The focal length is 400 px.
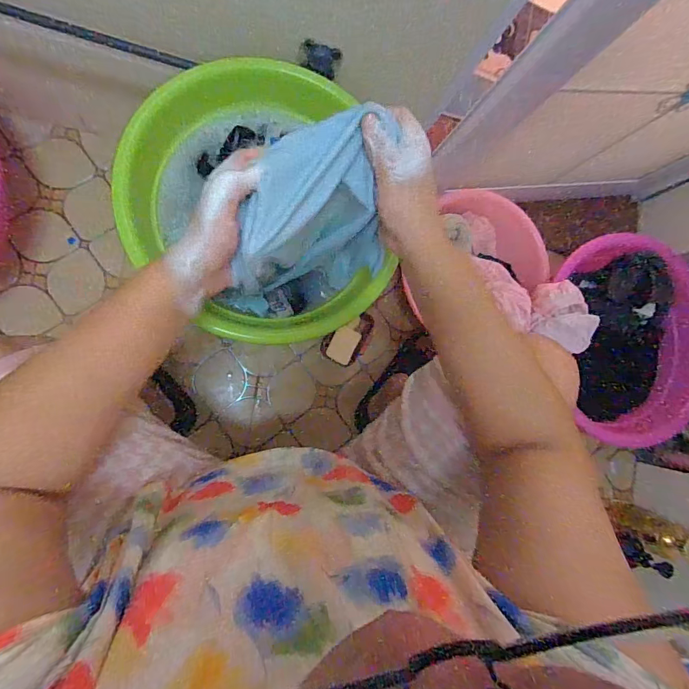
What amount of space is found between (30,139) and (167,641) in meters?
0.878

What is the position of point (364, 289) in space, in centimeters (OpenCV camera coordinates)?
(2.5, -7.2, 51.9)

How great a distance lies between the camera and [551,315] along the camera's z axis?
0.763 metres

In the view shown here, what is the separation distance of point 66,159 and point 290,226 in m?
0.691

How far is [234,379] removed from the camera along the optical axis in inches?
32.58

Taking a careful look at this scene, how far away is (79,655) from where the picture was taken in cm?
20.7

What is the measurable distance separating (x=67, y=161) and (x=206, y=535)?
31.74 inches

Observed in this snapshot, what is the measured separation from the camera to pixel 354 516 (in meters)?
0.350

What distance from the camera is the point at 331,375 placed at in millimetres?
862

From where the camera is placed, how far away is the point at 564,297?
76.9 cm

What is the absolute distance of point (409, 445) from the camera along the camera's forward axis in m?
0.499

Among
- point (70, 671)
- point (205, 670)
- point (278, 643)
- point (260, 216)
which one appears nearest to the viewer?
point (70, 671)

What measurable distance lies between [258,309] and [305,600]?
0.341m

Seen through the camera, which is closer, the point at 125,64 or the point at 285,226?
the point at 285,226

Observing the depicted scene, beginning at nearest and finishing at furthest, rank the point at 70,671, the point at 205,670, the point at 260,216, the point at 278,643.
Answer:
the point at 70,671 < the point at 205,670 < the point at 278,643 < the point at 260,216

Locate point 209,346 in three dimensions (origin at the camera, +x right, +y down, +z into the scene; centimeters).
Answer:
(-27.0, 0.5, 80.5)

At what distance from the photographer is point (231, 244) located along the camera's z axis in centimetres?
34.1

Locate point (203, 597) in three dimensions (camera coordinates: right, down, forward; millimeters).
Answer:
(-91, 164, 260)

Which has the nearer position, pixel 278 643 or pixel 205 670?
pixel 205 670

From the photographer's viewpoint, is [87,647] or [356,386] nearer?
[87,647]

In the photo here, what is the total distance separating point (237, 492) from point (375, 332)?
0.533 metres

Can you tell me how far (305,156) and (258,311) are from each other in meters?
0.232

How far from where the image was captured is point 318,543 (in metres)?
0.318
